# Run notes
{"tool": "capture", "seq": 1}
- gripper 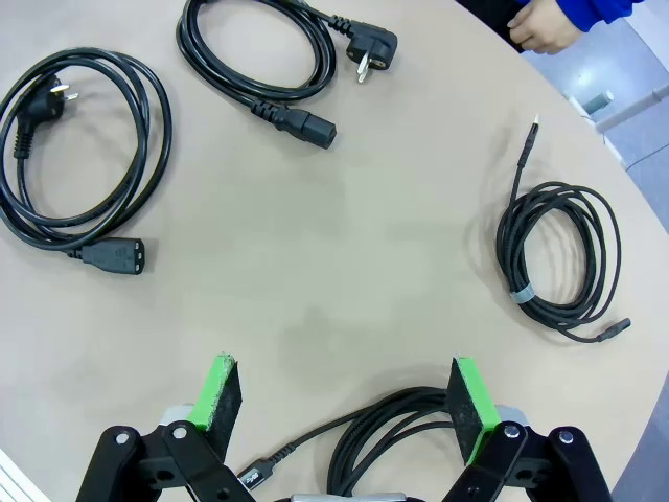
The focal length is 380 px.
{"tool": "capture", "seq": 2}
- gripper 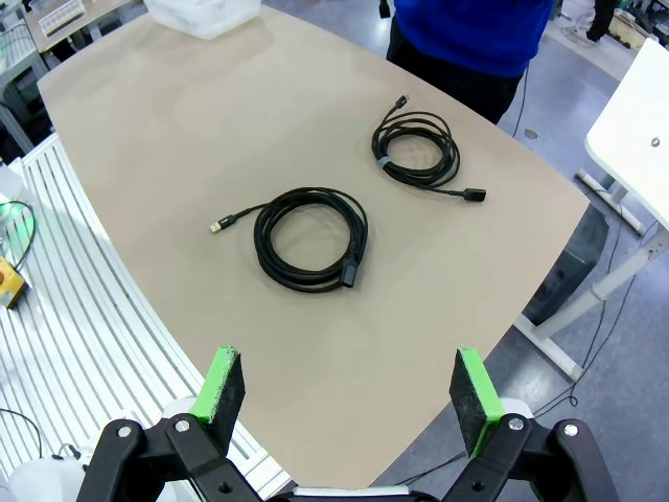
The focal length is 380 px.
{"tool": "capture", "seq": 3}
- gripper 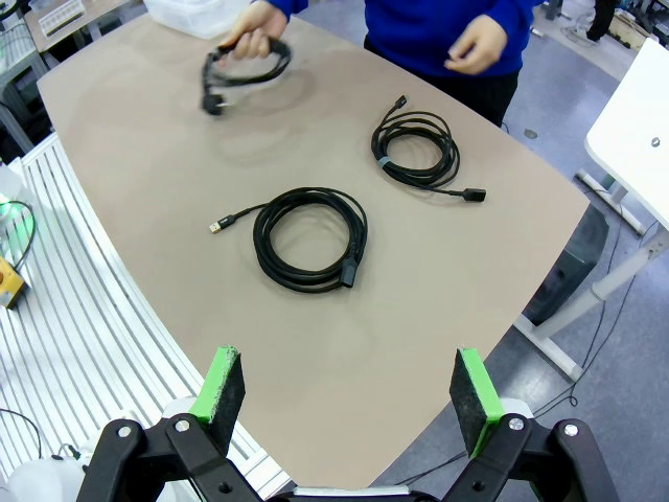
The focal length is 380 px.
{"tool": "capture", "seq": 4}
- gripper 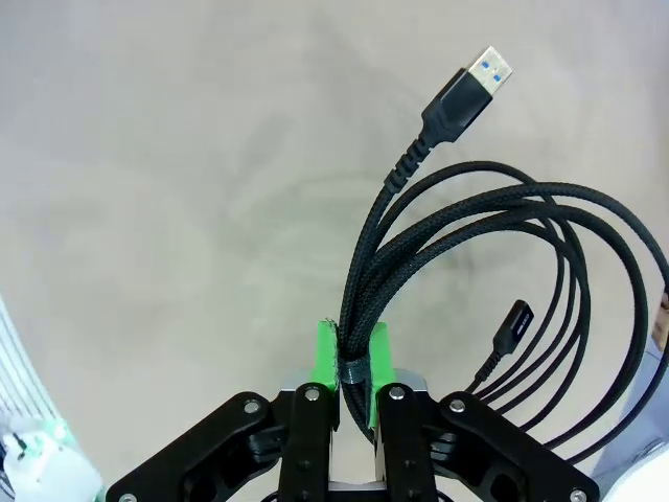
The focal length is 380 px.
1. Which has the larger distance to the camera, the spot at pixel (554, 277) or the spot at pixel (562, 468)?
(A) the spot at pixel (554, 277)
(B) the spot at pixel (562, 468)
A
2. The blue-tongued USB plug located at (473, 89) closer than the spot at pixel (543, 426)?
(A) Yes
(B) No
A
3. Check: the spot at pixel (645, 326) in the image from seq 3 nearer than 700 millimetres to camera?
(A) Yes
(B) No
B
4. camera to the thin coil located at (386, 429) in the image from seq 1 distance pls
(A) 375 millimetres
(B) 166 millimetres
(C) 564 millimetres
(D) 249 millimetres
D
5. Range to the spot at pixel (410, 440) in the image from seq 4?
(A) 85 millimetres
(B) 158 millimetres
A
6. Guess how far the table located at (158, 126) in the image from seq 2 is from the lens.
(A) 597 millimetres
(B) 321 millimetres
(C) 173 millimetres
A
